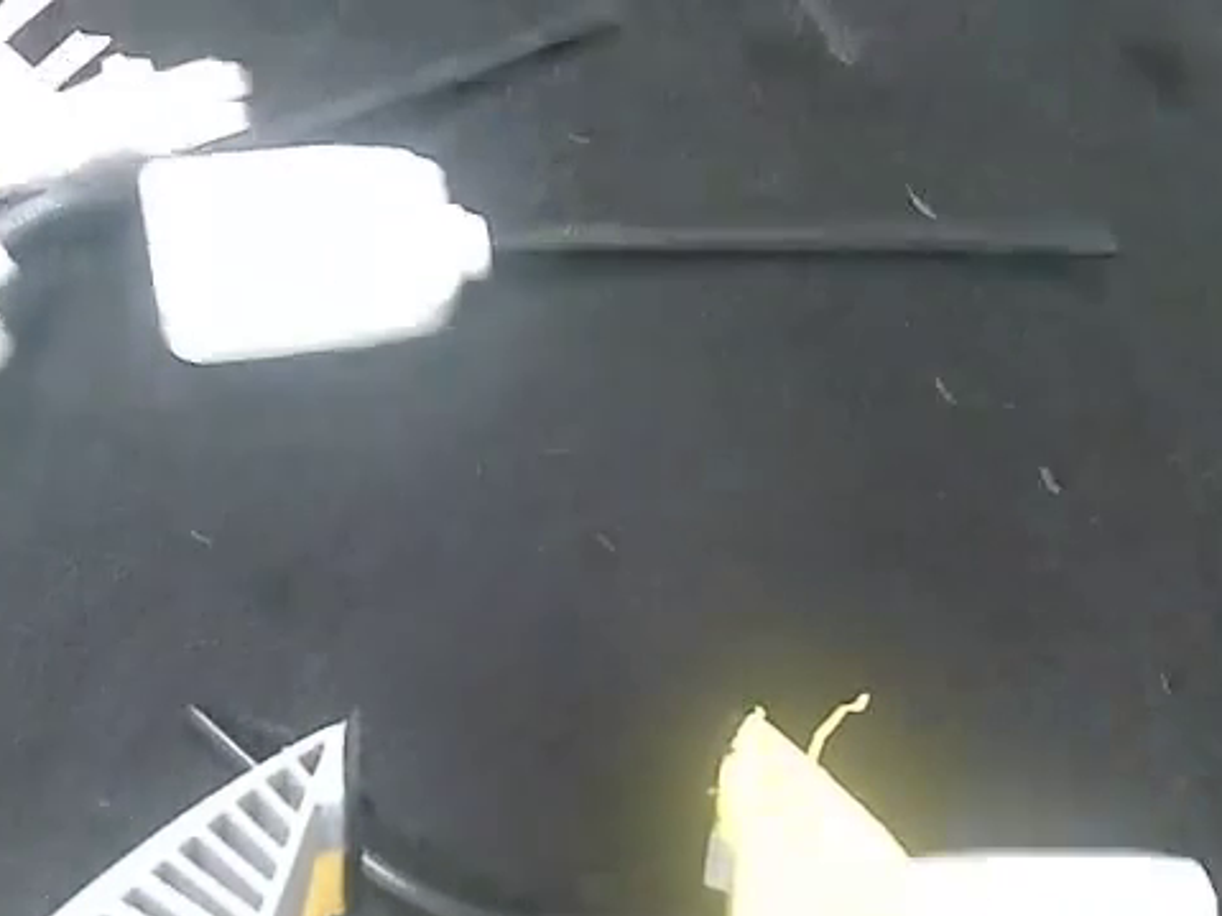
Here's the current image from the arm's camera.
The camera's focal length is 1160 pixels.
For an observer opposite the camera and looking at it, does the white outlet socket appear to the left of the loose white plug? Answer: yes
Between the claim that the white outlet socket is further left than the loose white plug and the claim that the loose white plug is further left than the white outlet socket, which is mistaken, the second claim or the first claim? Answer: the first claim
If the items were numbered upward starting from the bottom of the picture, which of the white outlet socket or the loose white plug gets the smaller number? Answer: the white outlet socket
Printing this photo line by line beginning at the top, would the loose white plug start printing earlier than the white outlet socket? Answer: yes
